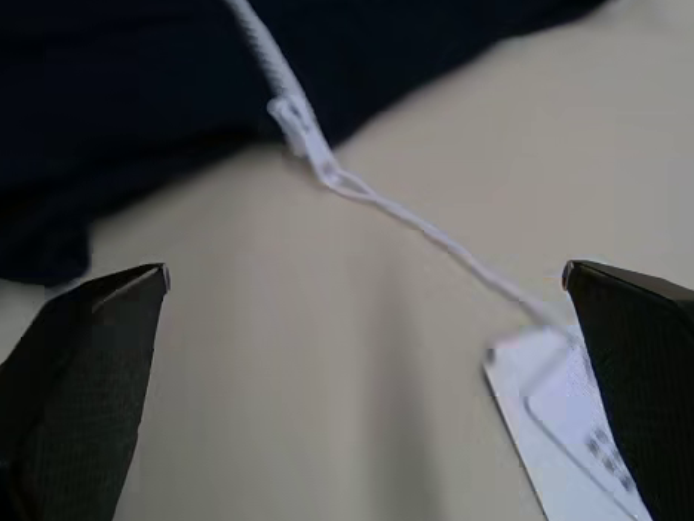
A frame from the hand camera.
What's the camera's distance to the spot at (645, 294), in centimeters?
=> 8.0 centimeters
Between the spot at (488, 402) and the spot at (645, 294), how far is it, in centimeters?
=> 9.7 centimeters
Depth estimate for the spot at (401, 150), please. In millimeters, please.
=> 213 millimeters
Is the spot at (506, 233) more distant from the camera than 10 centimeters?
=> yes
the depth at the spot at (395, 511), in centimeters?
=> 15.2 centimeters
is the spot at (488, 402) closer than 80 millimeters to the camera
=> no
